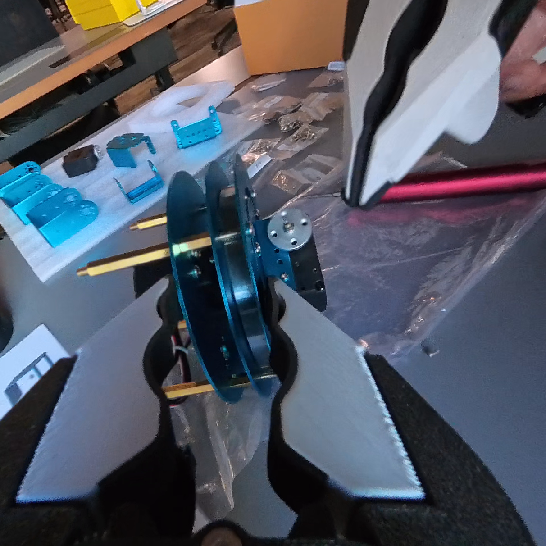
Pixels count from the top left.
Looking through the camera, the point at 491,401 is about 18.3 cm away.
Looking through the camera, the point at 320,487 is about 6.4 cm away.
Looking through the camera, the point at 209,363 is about 13.6 cm away.
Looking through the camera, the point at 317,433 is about 7.2 cm away.
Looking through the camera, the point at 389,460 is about 6.8 cm away.
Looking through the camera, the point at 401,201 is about 29.6 cm away.
